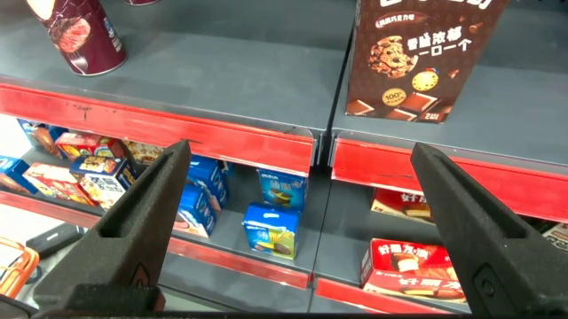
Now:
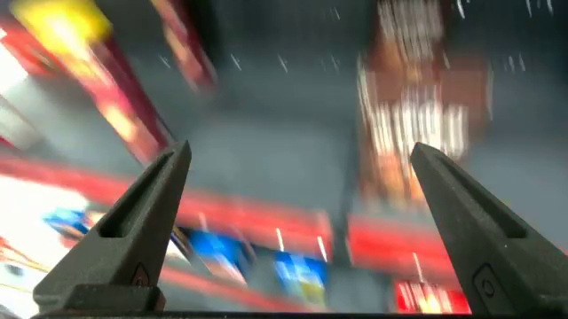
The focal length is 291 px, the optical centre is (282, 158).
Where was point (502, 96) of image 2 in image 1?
[504, 26]
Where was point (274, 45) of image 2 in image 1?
out of view
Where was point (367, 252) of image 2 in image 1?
[352, 178]
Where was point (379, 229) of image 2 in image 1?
[368, 149]
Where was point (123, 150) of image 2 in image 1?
[61, 62]
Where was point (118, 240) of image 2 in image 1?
on the gripper
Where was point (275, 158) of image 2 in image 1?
[248, 74]
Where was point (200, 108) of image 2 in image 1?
[161, 24]
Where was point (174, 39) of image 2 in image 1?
out of view
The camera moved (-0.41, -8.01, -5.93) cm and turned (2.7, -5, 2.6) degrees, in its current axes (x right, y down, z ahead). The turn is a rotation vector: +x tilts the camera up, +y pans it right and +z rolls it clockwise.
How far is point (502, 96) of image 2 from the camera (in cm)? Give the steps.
In image 1: (504, 26)
Lens distortion: small
Corrected for the turn = (504, 26) rotated by (-2.7, 5, -2.6) degrees = (535, 22)
Shift in y = 22 - 96 = -74 px
Pixels from centre = 22 - 158 = -136 px
Depth = (focal length * move down - pixels from centre * move ahead) / shift = (291 * (-8.01) - (-136) * (-5.93)) / (-74) = (-2330.91 - 806.48) / (-74) = -3137.39 / (-74) = 42.4 cm
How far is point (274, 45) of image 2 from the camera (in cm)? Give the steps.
In image 1: out of view, so can't triangulate
Estimated depth: about 52.3 cm
